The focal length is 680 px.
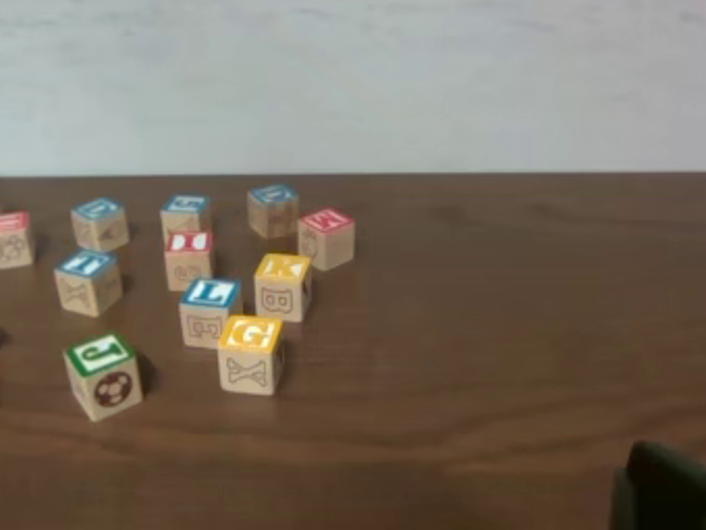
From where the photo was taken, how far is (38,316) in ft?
1.347

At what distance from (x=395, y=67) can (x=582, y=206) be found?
18.9cm

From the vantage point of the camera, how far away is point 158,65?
0.565 m

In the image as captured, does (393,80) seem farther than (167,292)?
Yes

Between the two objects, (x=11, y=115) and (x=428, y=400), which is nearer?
(x=428, y=400)

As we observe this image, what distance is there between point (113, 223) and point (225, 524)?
27.2cm

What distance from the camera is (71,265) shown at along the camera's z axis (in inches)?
16.07

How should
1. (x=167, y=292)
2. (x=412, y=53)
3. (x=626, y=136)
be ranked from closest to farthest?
(x=167, y=292) < (x=412, y=53) < (x=626, y=136)

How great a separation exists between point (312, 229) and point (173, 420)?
17.4cm

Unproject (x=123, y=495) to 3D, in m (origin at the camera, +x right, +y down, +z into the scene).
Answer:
(-0.105, 0.105, 0.295)

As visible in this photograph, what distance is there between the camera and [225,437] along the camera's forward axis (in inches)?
12.97

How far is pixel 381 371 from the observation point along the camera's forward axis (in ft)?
1.247

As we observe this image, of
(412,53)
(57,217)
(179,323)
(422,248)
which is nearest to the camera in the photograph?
(179,323)

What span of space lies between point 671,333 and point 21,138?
544 millimetres

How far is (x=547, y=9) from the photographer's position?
0.559m

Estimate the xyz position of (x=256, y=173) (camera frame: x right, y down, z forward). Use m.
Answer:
(-0.091, -0.084, 0.620)

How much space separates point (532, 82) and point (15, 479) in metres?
0.492

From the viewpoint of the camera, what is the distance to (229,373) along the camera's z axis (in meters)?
0.355

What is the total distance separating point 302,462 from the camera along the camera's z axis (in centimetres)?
31.9

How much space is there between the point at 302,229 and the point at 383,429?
0.575 ft

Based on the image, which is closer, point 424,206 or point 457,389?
point 457,389

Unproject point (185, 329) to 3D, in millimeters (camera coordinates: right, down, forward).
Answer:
(-99, 38, 387)

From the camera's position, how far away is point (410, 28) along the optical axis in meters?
0.561
